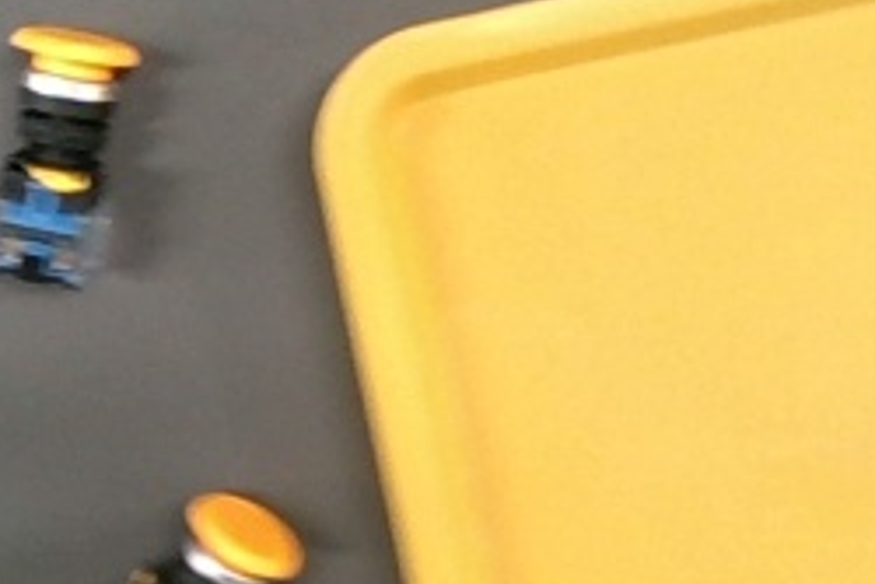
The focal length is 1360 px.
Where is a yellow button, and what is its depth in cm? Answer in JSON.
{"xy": [232, 529], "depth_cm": 46.1}
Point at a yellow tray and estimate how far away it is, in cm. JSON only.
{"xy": [785, 285], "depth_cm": 45.3}
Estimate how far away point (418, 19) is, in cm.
43.6
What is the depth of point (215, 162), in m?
0.451
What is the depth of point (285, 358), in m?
0.467
